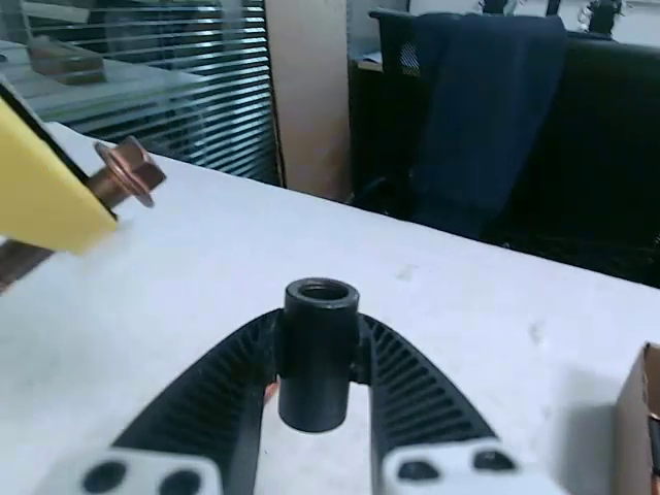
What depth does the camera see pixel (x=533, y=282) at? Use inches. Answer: Roughly 17.0 in from the viewpoint.
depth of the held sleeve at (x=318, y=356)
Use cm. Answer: 11.7 cm.
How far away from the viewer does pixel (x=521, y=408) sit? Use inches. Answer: 11.7 in, roughly.
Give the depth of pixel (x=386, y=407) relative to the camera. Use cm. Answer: That's 9.2 cm.
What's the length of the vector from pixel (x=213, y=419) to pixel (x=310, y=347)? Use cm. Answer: Roughly 3.4 cm.
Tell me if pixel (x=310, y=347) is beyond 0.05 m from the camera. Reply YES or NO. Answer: YES.
